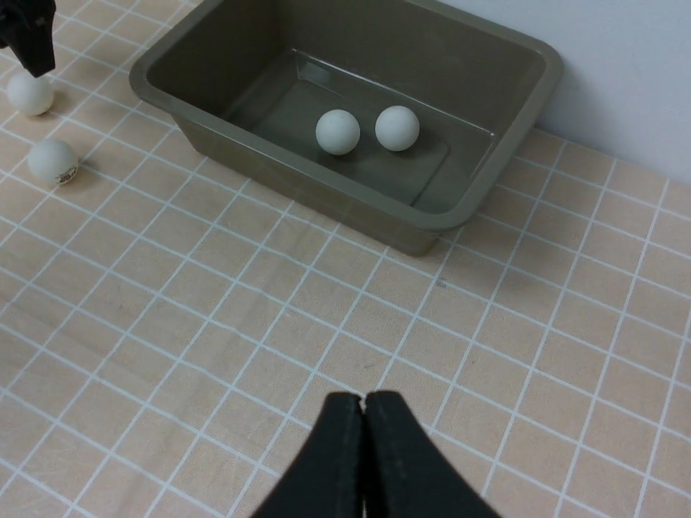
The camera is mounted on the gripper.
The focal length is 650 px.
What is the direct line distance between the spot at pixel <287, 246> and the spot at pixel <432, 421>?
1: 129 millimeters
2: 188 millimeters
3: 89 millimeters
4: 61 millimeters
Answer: 2
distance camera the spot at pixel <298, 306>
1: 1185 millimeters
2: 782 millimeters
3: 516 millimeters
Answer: 3
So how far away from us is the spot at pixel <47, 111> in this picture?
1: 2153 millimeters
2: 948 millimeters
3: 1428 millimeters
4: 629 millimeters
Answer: 4
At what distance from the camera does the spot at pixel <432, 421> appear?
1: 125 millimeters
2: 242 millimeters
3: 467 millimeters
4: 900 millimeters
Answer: 3
